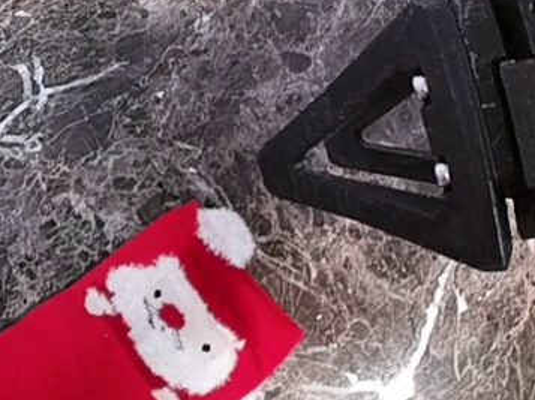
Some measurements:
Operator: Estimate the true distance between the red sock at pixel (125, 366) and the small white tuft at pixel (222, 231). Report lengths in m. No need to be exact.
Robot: 0.07
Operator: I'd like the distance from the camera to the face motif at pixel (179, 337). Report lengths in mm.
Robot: 196
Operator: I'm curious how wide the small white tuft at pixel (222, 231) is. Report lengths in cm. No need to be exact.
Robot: 2
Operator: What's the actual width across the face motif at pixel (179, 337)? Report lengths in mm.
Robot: 32
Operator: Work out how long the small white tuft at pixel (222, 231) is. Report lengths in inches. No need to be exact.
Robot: 1
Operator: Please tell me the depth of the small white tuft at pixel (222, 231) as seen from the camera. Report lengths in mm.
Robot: 207
